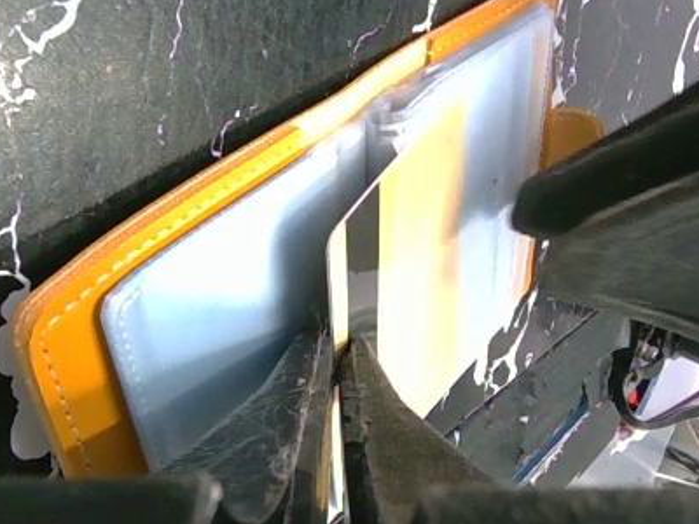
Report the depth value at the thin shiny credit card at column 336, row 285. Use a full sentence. Along the camera's viewing axis, the thin shiny credit card at column 336, row 285 is 5.6 inches out.
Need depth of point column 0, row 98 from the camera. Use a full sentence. The depth of point column 0, row 98 is 3.5 inches.
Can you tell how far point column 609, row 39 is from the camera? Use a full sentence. The depth of point column 609, row 39 is 9.6 inches.
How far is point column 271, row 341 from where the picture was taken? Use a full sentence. Point column 271, row 341 has a depth from the camera of 5.3 inches.
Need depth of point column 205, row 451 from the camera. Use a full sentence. Looking through the camera, point column 205, row 451 is about 3.4 inches away.
